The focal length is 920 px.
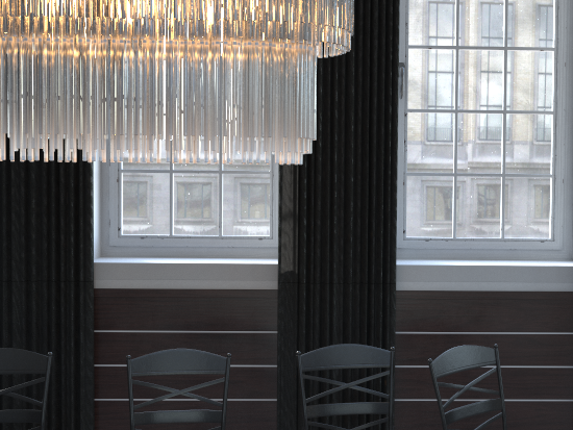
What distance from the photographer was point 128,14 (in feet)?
9.04

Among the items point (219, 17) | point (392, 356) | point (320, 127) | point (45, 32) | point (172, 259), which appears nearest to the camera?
point (219, 17)

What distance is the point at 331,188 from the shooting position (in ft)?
15.2

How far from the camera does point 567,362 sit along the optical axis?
463 cm

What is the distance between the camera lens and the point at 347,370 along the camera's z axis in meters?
4.63

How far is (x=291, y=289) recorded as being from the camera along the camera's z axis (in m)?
4.65

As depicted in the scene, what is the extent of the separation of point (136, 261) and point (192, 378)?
657mm

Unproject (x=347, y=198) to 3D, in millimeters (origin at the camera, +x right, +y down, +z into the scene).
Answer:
(305, -83, 4610)

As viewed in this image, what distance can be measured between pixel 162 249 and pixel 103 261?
0.38 meters

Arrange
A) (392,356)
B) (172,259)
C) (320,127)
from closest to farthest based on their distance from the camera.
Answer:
(392,356)
(320,127)
(172,259)

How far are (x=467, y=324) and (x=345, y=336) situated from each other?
63 cm

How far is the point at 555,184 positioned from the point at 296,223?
1.46 metres

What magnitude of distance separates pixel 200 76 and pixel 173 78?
11.3 inches

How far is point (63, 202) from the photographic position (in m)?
4.67

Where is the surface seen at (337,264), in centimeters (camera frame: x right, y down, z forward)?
(25, 25, 462)

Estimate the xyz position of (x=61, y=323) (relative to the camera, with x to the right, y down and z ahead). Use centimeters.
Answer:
(-110, 54, 470)

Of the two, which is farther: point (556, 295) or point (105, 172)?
point (105, 172)

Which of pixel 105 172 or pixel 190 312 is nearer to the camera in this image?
pixel 190 312

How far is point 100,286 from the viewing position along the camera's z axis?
188 inches

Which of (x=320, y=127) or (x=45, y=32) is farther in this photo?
(x=320, y=127)

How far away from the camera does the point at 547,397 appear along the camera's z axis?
464 centimetres

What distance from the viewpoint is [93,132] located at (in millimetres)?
2779

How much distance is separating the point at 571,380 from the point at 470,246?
0.89 metres
